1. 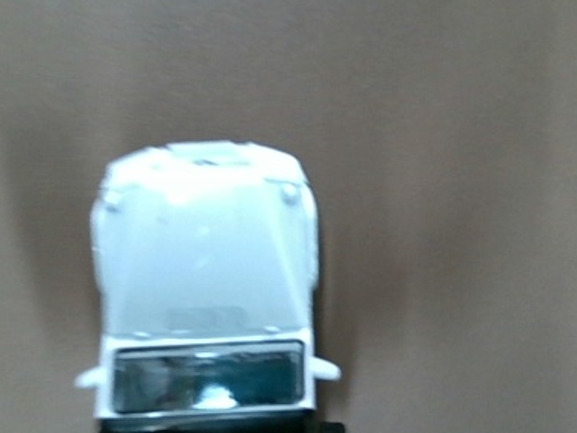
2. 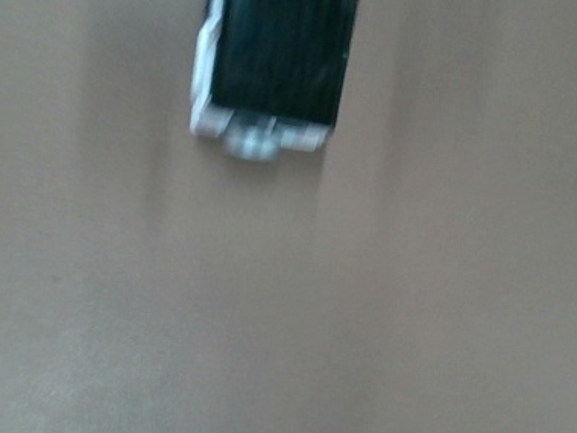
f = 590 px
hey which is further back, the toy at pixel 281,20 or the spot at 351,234 the spot at 351,234
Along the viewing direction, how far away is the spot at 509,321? 27.3 cm
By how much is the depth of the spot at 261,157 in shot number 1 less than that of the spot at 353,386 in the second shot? 12.5 cm
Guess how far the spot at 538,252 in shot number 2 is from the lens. 26.9 cm
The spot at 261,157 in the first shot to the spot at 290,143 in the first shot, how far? 1.3 cm
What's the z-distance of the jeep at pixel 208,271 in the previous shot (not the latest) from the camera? 13.2 cm
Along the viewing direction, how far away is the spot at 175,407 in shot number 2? 25.2 cm
